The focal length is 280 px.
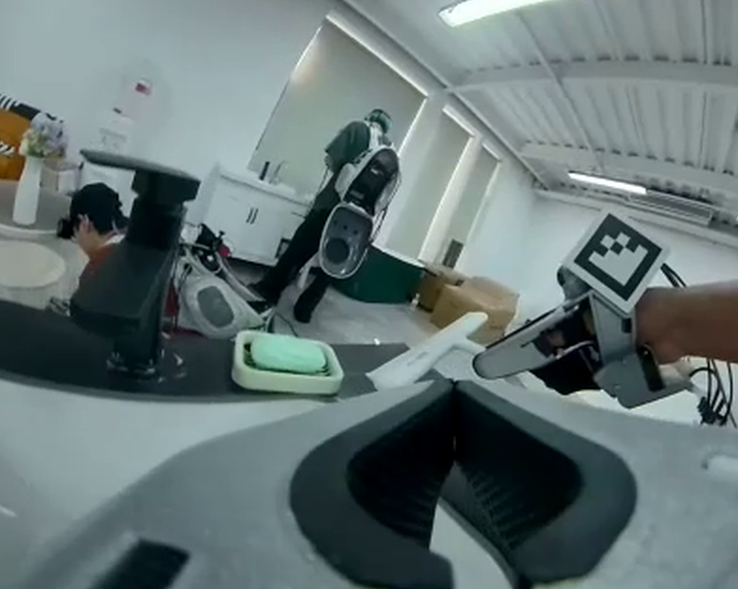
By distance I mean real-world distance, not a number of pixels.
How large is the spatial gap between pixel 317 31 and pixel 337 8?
1.154 ft

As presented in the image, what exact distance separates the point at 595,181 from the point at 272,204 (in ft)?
13.18

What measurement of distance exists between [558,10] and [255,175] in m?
2.96

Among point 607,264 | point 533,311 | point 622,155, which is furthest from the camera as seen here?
point 533,311

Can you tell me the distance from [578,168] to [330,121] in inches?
143.82

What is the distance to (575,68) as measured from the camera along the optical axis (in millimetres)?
1524

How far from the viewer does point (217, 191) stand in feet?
6.88

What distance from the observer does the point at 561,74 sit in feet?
5.38

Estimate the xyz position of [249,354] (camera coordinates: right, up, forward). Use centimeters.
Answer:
(-14.4, -7.3, 35.2)

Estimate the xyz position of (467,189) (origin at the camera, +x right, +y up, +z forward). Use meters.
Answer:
(1.483, 1.626, 3.981)

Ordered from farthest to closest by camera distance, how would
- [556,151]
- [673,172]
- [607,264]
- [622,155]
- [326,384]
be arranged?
[556,151]
[622,155]
[673,172]
[326,384]
[607,264]

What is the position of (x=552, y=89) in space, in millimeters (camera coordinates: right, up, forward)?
(1853, 2177, 2076)

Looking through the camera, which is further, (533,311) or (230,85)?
(533,311)

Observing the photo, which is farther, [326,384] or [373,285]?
[373,285]

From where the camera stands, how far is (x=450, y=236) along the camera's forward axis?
4274mm

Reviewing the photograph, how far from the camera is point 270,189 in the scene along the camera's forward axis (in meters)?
2.25

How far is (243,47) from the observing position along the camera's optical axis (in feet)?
6.60

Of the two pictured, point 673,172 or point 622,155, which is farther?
point 622,155

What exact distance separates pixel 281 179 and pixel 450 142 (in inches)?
91.97

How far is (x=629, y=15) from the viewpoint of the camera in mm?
778

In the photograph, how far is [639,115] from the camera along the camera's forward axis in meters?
1.61

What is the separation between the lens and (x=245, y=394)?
30.5 cm

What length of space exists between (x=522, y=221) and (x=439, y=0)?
12.911ft
